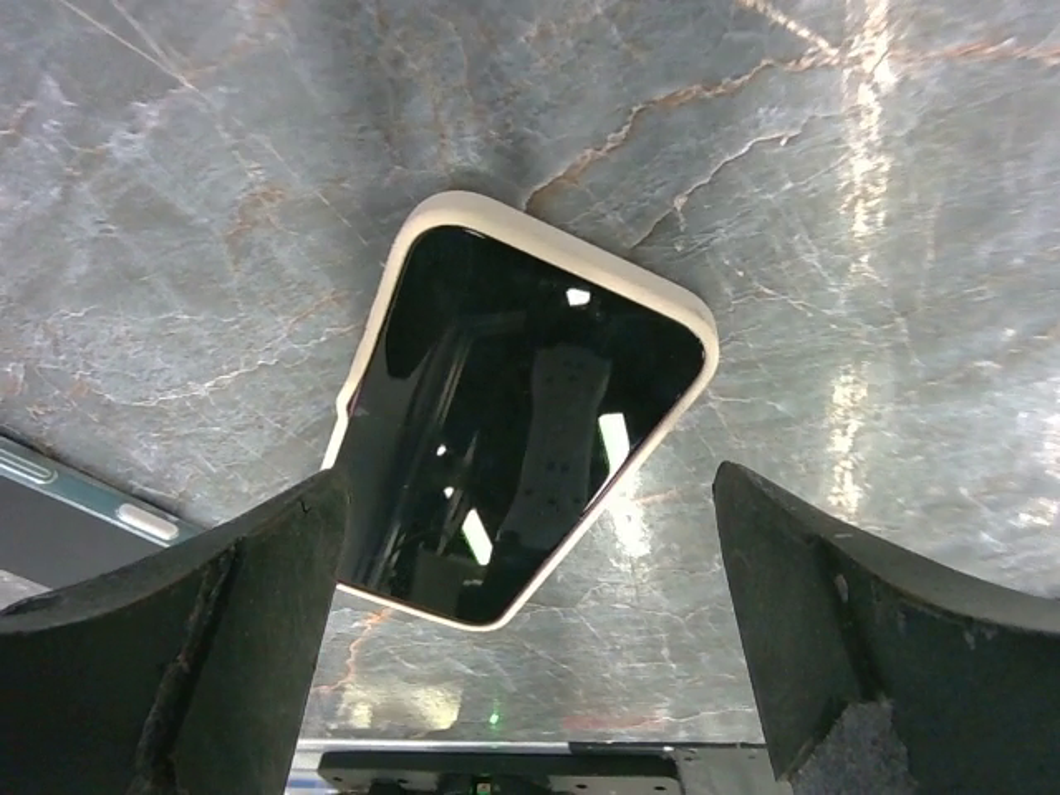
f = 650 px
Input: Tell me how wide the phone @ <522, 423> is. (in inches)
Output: 2.9 in.
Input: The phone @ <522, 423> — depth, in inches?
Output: 6.5 in.
